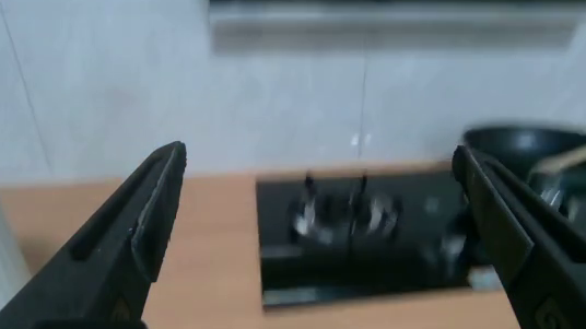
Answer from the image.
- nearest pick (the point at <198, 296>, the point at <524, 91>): The point at <198, 296>.
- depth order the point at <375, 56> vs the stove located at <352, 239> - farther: The point at <375, 56>.
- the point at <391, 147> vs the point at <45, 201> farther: The point at <391, 147>.
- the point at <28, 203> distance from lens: 73.5 cm.
